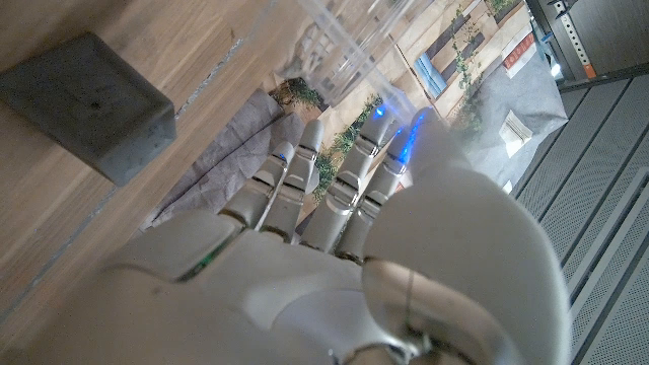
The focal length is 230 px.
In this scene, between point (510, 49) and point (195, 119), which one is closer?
point (195, 119)

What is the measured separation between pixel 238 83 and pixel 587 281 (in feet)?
5.327

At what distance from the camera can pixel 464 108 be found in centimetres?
72.1

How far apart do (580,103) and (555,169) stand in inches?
22.87

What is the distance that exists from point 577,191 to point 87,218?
2.032 m

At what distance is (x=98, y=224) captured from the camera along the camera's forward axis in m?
0.328

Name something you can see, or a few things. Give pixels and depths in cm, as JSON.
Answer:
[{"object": "grey block", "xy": [91, 101], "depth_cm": 12.6}]

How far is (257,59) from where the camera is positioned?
41.5 centimetres

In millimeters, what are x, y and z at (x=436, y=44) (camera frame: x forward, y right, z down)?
(676, 324, -406)

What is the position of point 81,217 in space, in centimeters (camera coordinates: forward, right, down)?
(27.2, -29.8, 3.0)

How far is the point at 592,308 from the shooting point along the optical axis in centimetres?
99.0

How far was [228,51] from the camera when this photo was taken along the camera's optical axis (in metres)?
0.296

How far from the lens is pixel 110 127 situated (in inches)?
5.05

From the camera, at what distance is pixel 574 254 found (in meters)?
1.146

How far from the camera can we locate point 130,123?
13.3 cm

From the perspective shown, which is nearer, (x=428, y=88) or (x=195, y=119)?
(x=195, y=119)

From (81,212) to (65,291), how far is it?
0.270m

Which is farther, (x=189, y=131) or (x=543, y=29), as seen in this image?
(x=543, y=29)
